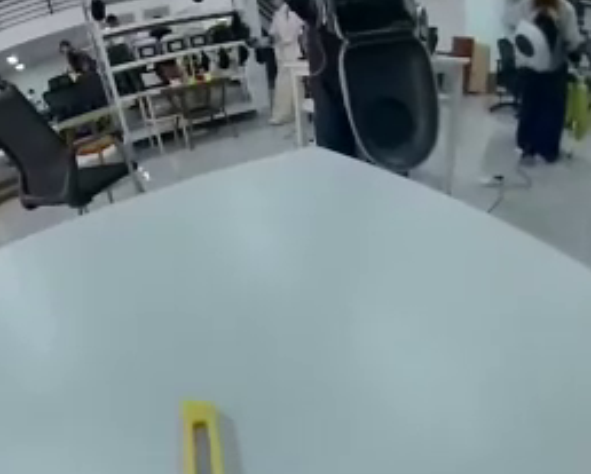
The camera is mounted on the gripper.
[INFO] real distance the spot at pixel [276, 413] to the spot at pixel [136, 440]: 6.1 centimeters.
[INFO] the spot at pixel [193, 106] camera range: 375.8 centimeters.
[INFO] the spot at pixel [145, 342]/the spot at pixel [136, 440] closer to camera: The spot at pixel [136, 440].
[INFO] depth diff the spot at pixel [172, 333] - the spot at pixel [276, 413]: 4.3 centimeters.
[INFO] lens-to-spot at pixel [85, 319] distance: 18.5 centimeters.
